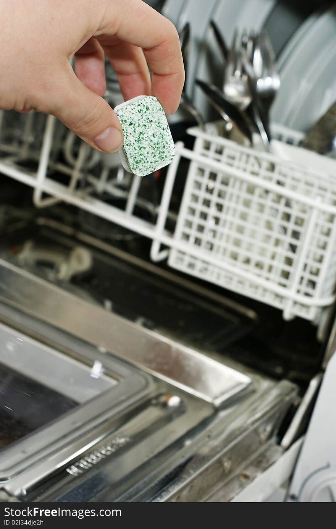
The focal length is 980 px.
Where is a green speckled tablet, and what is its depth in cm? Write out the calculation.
Position in the image: (145, 136)
Edges: (138, 96), (149, 173)
Apparent size = √((149 − 138)² + (173 − 96)²) = 78 px
Real size ≈ 3.4 cm
Distance = focal length × real size ÷ apparent size = 980 × 3.4 ÷ 78 = 42.7 cm
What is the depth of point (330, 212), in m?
0.511
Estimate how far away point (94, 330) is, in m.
0.585
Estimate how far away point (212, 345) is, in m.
0.607
